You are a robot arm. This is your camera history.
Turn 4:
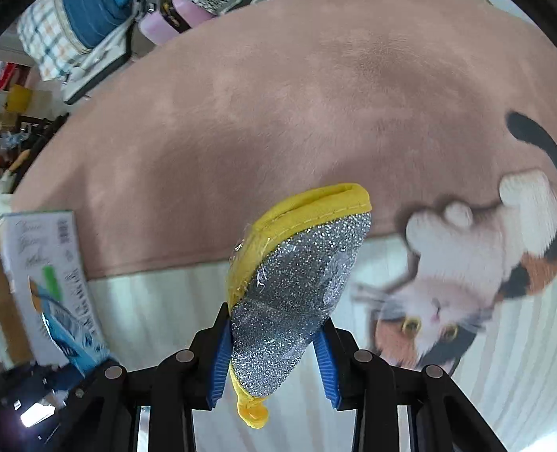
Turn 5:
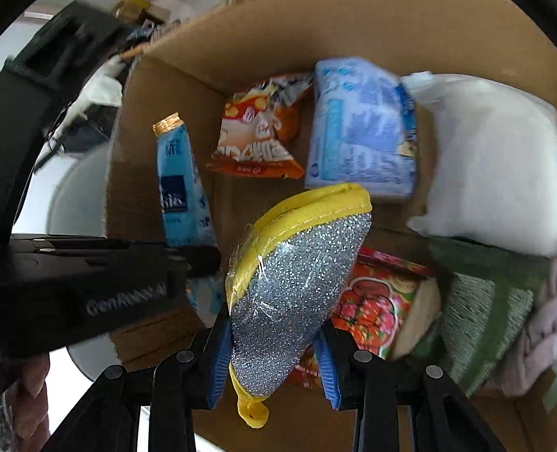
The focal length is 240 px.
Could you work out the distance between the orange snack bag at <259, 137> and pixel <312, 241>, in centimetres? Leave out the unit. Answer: 11.5
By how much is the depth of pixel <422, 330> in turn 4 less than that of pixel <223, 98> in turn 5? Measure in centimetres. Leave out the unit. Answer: 5.2
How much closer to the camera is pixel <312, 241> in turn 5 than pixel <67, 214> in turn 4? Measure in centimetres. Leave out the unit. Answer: 12.4
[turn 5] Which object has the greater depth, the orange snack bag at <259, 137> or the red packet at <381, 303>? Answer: orange snack bag
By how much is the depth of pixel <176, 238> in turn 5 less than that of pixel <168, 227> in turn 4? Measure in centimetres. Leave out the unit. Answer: 5.5
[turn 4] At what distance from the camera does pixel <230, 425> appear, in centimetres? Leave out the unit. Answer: 17.6
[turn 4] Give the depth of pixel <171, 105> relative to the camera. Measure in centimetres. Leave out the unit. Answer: 16.5
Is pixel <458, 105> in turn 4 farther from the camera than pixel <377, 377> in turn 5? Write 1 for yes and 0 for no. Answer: 1
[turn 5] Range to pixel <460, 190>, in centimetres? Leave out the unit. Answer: 11.1
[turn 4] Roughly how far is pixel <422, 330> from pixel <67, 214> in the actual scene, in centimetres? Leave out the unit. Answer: 35.6
